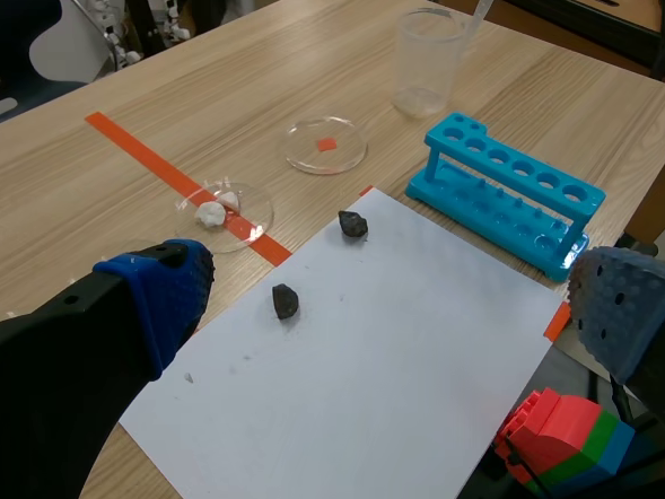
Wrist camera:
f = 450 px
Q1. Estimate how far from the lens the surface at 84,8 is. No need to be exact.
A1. 154cm

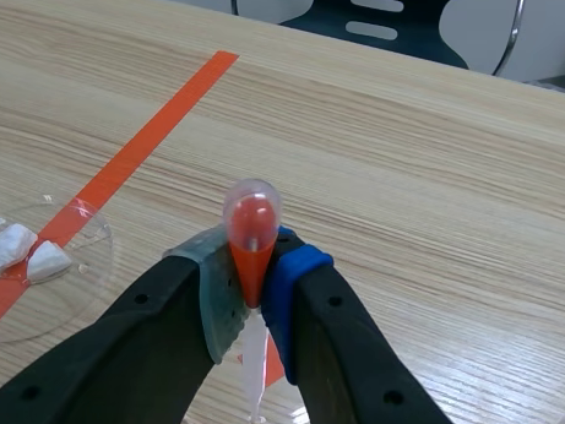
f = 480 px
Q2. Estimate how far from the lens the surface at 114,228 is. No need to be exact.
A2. 28cm

